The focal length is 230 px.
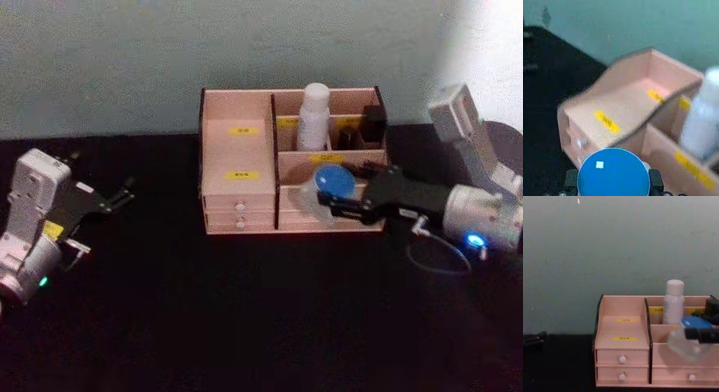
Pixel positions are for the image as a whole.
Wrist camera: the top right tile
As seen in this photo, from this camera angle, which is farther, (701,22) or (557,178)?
(701,22)

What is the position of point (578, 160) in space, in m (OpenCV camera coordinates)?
(-0.063, 0.094, 0.339)

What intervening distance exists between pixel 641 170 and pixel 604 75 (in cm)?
22.7

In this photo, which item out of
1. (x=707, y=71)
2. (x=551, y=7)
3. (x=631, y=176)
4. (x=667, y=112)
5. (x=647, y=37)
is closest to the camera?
(x=631, y=176)

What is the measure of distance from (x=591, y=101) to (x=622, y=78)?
0.222 feet

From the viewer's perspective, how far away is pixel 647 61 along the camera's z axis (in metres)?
0.409

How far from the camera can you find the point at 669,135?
0.351 meters

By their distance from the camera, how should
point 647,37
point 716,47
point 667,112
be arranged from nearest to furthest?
point 667,112
point 716,47
point 647,37

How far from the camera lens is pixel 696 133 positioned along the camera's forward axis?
0.253 meters

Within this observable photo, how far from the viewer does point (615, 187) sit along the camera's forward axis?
14.6cm

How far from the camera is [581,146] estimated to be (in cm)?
31.4

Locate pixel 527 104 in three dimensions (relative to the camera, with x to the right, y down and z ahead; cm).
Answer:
(-19.5, 1.4, 47.4)

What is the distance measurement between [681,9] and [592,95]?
22.3cm

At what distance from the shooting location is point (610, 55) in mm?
622

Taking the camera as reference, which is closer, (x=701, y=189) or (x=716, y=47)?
(x=701, y=189)

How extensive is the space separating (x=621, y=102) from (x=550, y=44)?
464 millimetres

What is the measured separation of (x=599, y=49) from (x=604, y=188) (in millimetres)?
542

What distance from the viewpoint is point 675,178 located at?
0.918ft

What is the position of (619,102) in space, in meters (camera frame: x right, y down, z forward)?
(-0.003, 0.008, 0.364)

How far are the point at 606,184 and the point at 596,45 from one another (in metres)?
0.547

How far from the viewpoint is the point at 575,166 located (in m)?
0.358

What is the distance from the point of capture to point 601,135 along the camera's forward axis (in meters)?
0.302

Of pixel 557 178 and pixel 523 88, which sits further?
pixel 523 88
